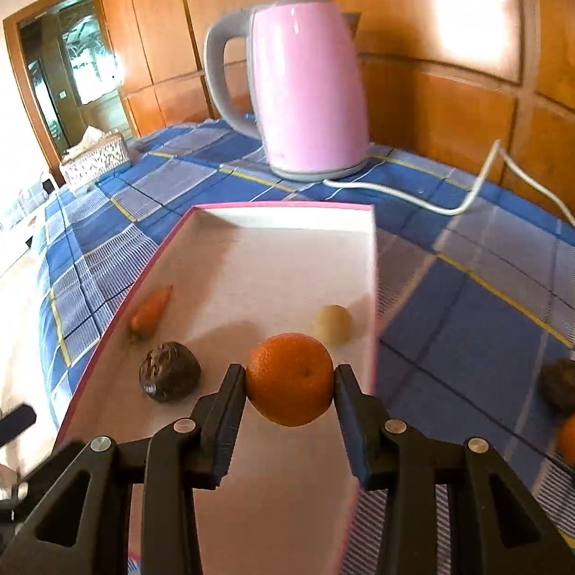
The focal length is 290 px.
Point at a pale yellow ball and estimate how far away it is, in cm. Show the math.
Location: (335, 324)
Edge pixels: (334, 304), (334, 346)
Apparent size = 346 − 304 = 42 px
True size ≈ 2.7 cm
Depth = focal length × true size ÷ apparent size = 290 × 2.7 ÷ 42 = 18.6 cm
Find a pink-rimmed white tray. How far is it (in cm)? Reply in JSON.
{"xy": [286, 206], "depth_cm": 26.2}
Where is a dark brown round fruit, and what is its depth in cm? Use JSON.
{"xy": [170, 378], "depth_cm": 16.0}
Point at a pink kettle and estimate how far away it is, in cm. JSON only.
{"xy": [309, 87], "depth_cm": 25.5}
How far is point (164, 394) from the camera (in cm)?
15.8
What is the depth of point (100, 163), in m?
0.498
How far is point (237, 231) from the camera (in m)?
0.285
